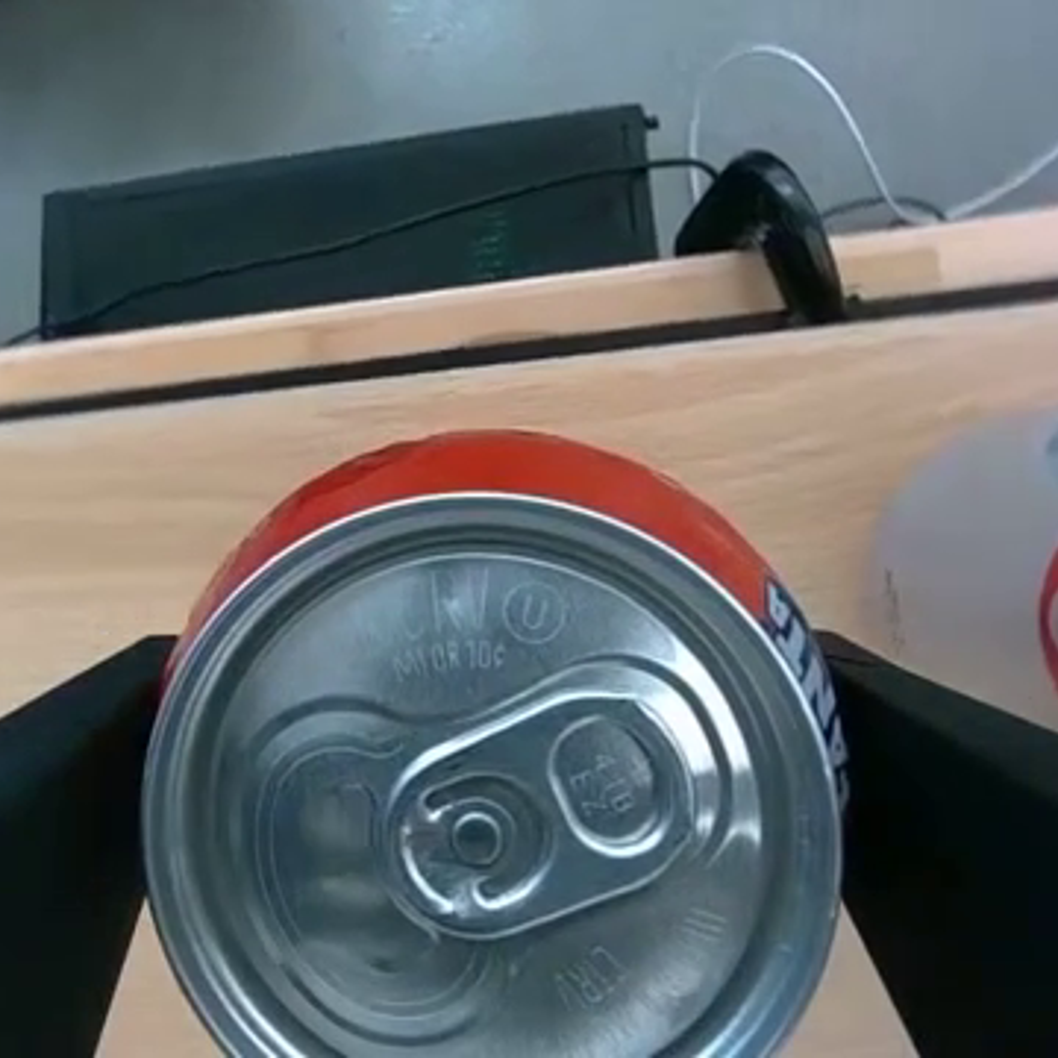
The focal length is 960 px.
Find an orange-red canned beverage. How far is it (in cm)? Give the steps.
Location: (489, 768)
Edge pixels: (151, 745), (841, 745)
Size in pixels = 841 - 151 = 690 px
True size ~ 5.7 cm
Distance from the camera = focal length * true size / size in pixels = 960 * 5.7 / 690 = 7.9 cm
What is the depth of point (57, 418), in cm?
20.3
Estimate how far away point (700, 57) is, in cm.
104.1
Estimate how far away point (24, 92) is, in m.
1.182
